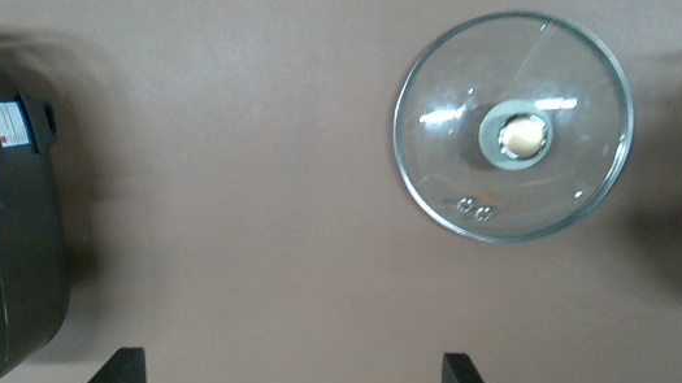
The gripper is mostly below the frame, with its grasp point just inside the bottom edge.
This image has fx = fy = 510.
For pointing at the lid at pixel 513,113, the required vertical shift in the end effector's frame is up.
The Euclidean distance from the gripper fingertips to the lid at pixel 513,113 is 0.395 metres.
